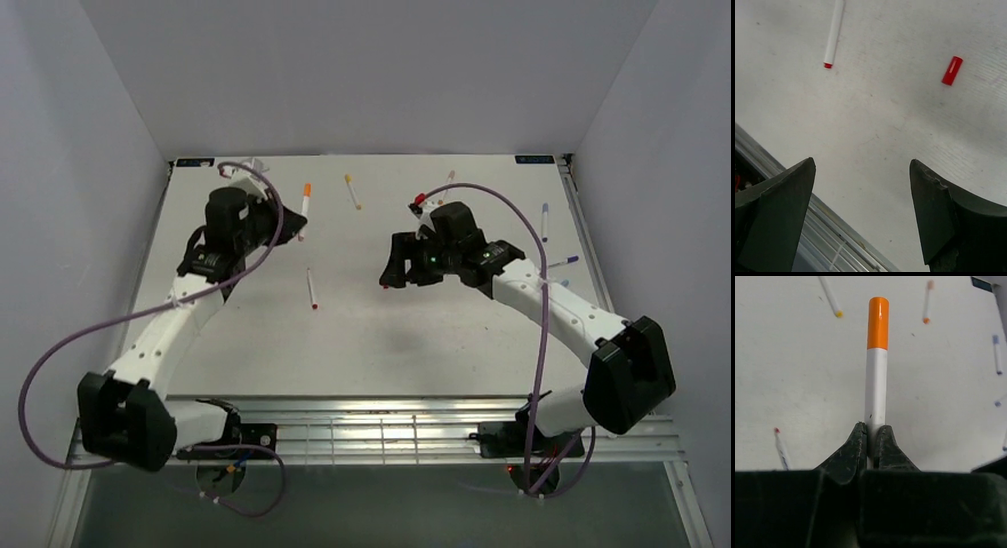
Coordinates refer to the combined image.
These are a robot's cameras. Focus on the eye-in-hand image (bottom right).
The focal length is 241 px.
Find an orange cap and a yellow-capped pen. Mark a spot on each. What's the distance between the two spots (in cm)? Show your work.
Orange cap: at (878, 322), depth ≈ 13.9 cm
Yellow-capped pen: at (825, 285), depth ≈ 42.5 cm
Difference across the image ≈ 19.4 cm
Depth difference = 42.5 − 13.9 = 28.6 cm
Straight-line distance = √(difference across the image² + depth difference²) = √(19.4² + 28.6²) = 34.6 cm
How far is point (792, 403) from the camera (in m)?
0.36
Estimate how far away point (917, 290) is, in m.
0.56
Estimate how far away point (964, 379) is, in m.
0.59
